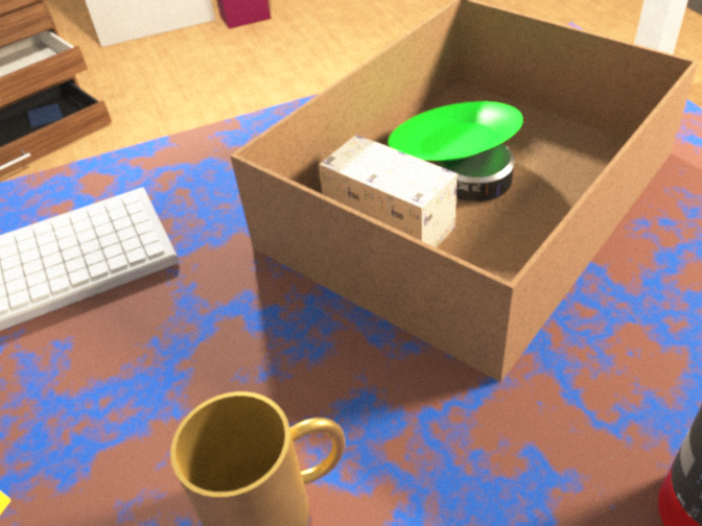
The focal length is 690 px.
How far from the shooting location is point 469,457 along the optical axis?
548 mm

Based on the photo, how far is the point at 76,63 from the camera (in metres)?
2.22

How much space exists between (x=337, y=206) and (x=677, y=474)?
0.33m

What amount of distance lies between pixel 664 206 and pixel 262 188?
0.43 meters

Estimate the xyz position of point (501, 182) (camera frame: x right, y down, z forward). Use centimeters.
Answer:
(16.4, -8.8, 74.6)

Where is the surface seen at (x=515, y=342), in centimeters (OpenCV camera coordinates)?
(13.9, 6.8, 58.1)

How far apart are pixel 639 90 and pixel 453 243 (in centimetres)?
29.2

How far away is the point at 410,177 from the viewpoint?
2.241ft

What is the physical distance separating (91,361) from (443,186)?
36.6 centimetres

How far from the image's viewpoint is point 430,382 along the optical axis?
1.973ft

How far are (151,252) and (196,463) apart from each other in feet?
0.95

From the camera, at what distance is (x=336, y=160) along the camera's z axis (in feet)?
2.34

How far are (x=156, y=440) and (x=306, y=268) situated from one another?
214 mm

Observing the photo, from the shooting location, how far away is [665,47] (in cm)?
201.6

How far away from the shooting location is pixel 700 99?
223.0 centimetres

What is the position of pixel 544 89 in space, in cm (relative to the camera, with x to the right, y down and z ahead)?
(24.3, -21.8, 85.9)

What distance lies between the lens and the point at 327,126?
75.1 cm

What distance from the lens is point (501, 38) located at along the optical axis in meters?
0.85
